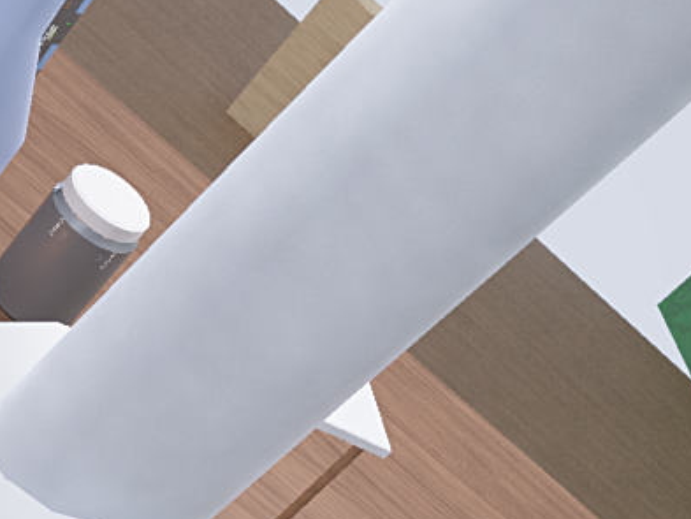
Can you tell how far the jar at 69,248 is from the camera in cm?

74.4

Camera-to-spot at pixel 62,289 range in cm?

75.9

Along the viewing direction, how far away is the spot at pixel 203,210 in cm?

33.6

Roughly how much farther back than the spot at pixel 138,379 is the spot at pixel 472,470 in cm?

76.7

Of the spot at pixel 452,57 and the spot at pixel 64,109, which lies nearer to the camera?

spot at pixel 452,57

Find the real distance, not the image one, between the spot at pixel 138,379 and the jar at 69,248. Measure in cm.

43.1

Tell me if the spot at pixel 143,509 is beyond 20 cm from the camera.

Yes.

